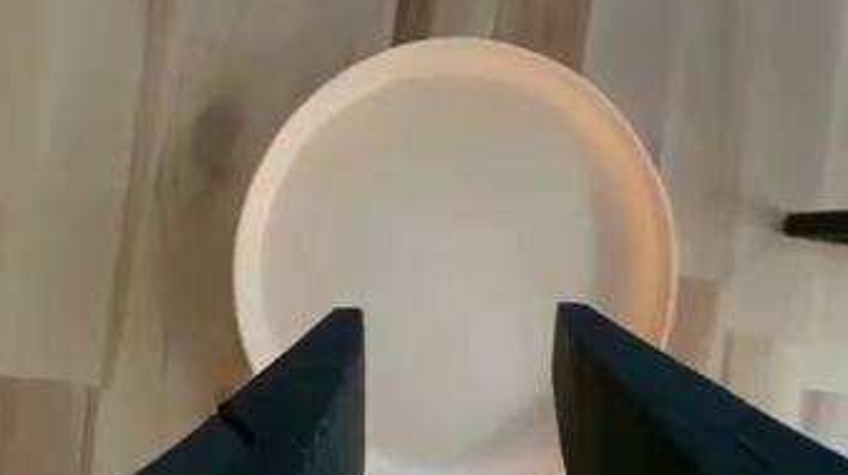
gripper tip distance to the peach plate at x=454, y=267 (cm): 24
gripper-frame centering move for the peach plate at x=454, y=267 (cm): right 2 and down 9
